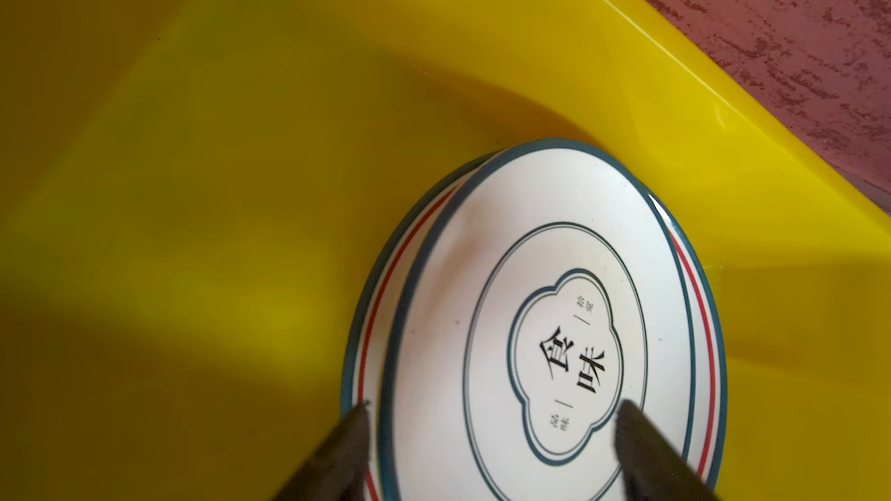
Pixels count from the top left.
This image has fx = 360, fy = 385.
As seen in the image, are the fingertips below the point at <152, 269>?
Yes.
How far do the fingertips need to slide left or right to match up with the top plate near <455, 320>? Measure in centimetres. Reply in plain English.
Measured sideways from the fingers, the position of the top plate near <455, 320> is 1.2 centimetres to the left.
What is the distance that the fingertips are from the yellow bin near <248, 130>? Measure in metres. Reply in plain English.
The distance from the fingertips to the yellow bin near <248, 130> is 0.149 metres.
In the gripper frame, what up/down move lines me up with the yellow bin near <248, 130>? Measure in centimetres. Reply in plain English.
The gripper's vertical error to the yellow bin near <248, 130>, expressed in its own frame, is 4.8 centimetres up.
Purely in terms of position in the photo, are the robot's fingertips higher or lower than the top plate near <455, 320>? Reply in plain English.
The robot's fingertips are lower in the photo.
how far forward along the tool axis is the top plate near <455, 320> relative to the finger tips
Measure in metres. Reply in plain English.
In the pointing direction, the distance still to close between the jaws and the top plate near <455, 320> is 0.041 metres.
